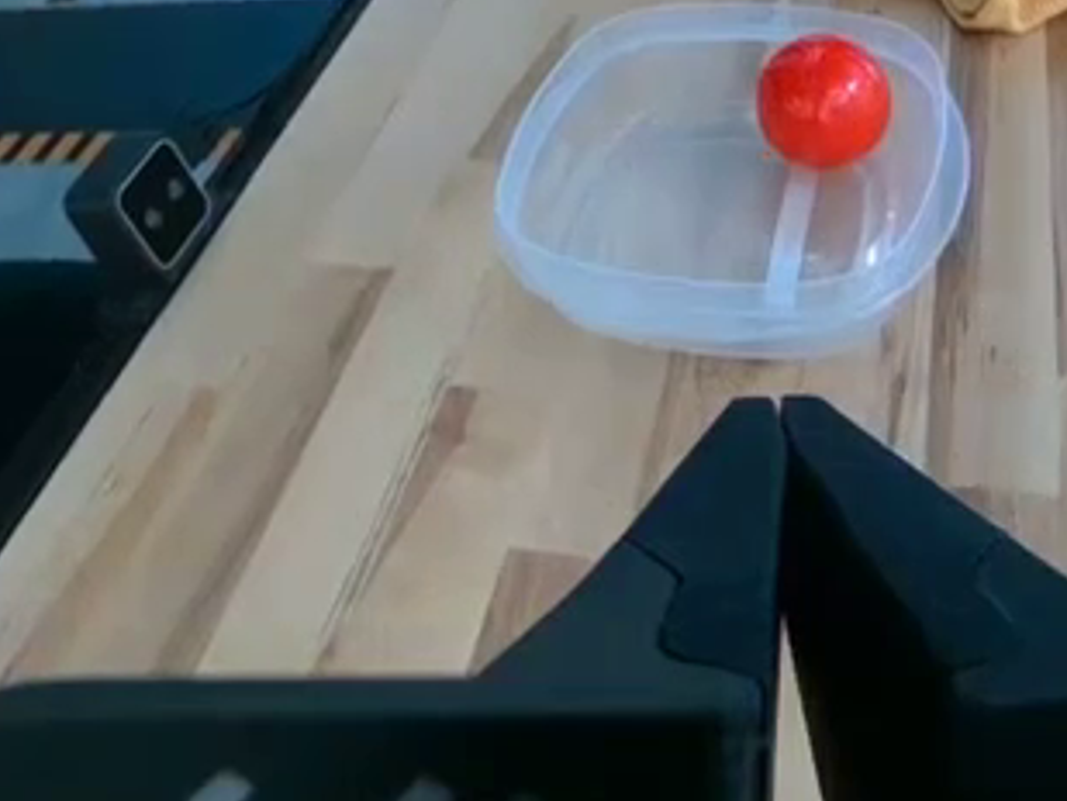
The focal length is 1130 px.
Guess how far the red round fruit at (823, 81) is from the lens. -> 45.9cm
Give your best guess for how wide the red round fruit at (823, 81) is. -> 5.4cm
